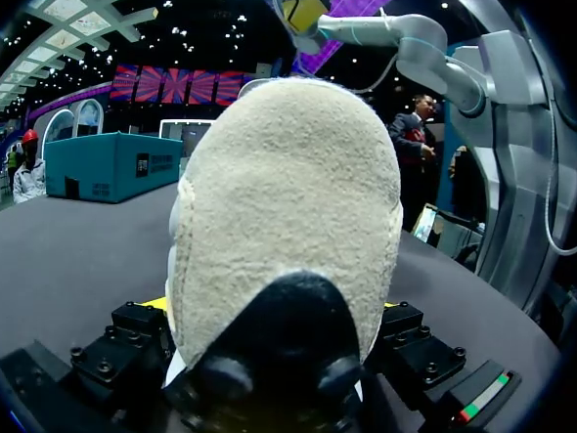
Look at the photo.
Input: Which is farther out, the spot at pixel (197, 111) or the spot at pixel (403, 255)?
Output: spot at pixel (197, 111)
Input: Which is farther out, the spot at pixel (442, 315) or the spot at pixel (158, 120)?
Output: spot at pixel (158, 120)
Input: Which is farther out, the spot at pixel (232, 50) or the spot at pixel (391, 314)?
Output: spot at pixel (232, 50)
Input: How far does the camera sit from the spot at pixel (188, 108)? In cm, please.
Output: 411
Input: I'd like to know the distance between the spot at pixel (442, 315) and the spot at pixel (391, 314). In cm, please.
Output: 14
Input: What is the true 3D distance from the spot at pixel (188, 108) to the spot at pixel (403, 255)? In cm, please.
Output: 536
